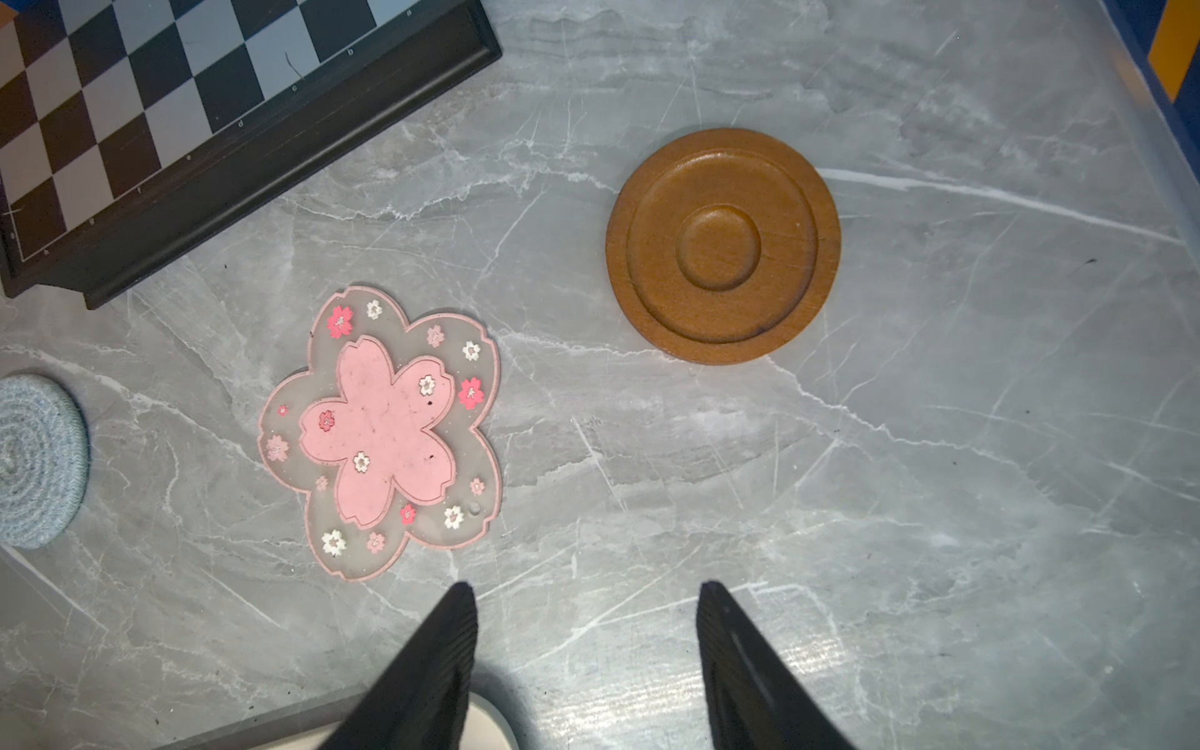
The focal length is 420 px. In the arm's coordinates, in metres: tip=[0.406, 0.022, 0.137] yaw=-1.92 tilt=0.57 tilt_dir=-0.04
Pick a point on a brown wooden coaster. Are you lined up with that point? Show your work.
Brown wooden coaster: pixel (722, 245)
Spot straight below the gripper: (627, 488)
Offset right in the image ≈ 0.050 m
Offset up in the image ≈ 0.114 m
Image right, in the arm's axes = (cos(yaw), sin(yaw)) = (cos(-1.92), sin(-1.92)) = (-0.342, -0.940)
Image up, in the arm's axes = (-sin(yaw), cos(yaw)) = (0.940, -0.342)
Move = offset right × image right + offset up × image up = 0.050 × (-0.342, -0.940) + 0.114 × (0.940, -0.342) = (0.090, -0.086) m
Goal = tip + move = (0.406, 0.022) + (0.090, -0.086) = (0.496, -0.064) m
Distance to move = √(0.090² + (-0.086)²) = 0.124 m
Lined up (within 0.02 m)? 0.124 ≥ 0.02, so no
